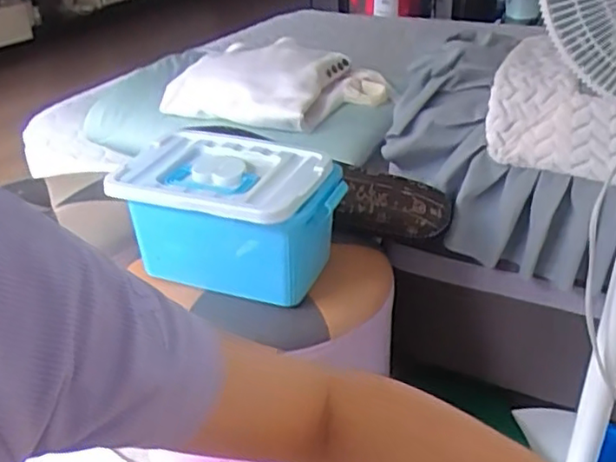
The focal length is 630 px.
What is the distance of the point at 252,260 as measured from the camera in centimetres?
72.4

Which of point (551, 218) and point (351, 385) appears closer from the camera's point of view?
point (351, 385)

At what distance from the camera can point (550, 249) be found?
875 mm

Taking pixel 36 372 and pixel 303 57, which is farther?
pixel 303 57

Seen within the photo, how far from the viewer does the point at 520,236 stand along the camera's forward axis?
888 millimetres

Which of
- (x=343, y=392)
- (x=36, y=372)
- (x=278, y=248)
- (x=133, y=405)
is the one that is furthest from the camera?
(x=278, y=248)

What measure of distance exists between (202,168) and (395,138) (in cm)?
29.1

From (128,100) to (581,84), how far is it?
2.584 feet

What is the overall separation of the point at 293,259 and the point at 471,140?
1.037ft

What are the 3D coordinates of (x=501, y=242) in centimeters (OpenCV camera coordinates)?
(27.5, 1.7, 90.3)

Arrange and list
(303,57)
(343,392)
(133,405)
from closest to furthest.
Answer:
1. (133,405)
2. (343,392)
3. (303,57)

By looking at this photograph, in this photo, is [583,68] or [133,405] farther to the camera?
[583,68]

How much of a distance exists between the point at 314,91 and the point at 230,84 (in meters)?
0.141

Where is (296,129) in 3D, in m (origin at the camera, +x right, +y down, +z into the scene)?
(-0.019, -0.162, 1.014)

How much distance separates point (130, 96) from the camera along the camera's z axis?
1.192 meters

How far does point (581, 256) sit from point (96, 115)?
86.2cm

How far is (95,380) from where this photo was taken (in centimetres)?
25.0

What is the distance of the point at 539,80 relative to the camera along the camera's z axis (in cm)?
82.0

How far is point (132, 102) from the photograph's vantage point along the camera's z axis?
1179mm

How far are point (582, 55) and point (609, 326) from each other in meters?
0.319

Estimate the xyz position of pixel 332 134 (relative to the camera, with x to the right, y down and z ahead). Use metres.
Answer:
(0.039, -0.154, 1.011)

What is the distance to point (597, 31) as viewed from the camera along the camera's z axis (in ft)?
2.240

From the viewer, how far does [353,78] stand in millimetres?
1143
